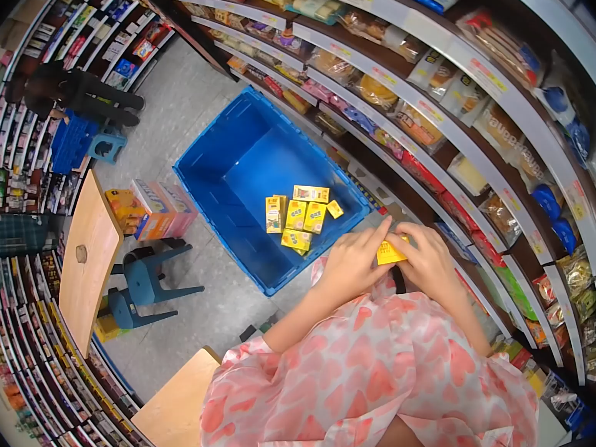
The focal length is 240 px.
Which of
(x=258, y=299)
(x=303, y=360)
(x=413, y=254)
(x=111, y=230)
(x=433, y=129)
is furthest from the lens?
(x=258, y=299)

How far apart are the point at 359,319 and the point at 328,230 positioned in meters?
0.59

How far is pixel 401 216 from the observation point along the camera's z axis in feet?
4.19

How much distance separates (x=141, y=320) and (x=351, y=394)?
6.454ft

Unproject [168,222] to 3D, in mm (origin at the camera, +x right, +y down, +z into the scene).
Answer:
(-889, -12, 1442)

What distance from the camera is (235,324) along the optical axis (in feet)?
5.42

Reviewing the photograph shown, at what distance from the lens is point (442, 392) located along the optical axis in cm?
15.4

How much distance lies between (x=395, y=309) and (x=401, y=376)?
9.9 centimetres

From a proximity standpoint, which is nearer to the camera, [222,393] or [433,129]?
[222,393]

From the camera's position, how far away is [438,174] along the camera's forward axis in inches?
23.53

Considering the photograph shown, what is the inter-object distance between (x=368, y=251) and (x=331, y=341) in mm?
135

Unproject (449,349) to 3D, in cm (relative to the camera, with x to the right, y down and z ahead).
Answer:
(17.2, 14.2, 19.7)

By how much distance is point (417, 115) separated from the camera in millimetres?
537

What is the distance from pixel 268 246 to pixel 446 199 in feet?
2.40

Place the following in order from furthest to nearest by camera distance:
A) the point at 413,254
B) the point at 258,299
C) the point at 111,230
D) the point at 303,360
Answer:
the point at 258,299 > the point at 111,230 > the point at 413,254 > the point at 303,360

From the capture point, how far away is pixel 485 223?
55.5 centimetres

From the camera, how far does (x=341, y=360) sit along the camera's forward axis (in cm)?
21.4

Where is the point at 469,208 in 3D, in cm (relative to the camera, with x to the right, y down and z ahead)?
(51.9, -5.0, 57.6)

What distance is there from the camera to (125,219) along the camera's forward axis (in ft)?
3.64

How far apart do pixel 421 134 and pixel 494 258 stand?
58.1 centimetres

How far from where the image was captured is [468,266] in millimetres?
1087
